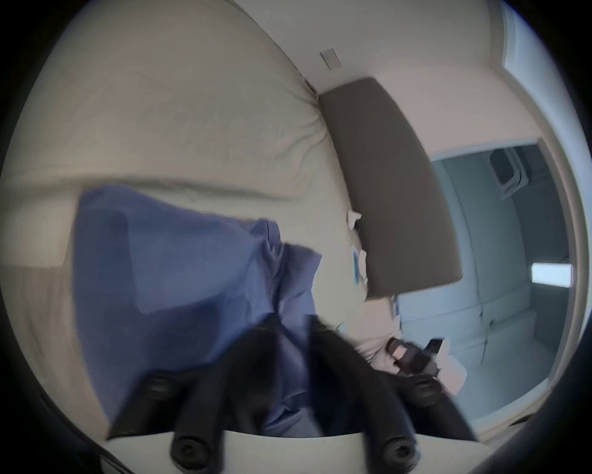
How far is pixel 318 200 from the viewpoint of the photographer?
1.512 feet

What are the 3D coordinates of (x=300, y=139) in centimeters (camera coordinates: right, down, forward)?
(1.3, -28.6, 46.0)

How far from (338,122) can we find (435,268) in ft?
3.323

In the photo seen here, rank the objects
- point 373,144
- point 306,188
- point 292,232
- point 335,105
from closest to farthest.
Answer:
point 292,232, point 306,188, point 373,144, point 335,105

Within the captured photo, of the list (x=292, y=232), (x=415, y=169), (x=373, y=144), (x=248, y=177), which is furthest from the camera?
(x=373, y=144)

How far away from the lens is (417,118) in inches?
29.82

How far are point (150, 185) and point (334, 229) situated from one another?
488 millimetres

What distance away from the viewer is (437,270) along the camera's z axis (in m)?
0.614

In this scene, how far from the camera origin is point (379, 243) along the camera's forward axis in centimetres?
77.4

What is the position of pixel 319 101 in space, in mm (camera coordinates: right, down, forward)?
(177, -1028, 1060)

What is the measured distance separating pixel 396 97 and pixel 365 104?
0.272 m

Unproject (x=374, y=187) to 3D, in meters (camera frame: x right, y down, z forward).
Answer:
(0.396, -0.257, 0.812)

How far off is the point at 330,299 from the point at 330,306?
16 millimetres

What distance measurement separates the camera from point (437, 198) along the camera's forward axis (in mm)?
641

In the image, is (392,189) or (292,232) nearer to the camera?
(292,232)

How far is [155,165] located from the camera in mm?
111

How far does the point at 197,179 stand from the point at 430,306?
4567mm

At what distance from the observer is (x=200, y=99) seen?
16.1cm

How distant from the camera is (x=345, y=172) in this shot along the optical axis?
35.57 inches

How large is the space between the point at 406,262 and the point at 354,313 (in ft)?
1.168

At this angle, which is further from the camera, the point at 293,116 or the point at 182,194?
the point at 293,116

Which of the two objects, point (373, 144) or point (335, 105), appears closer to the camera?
point (373, 144)

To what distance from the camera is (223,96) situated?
0.661 feet
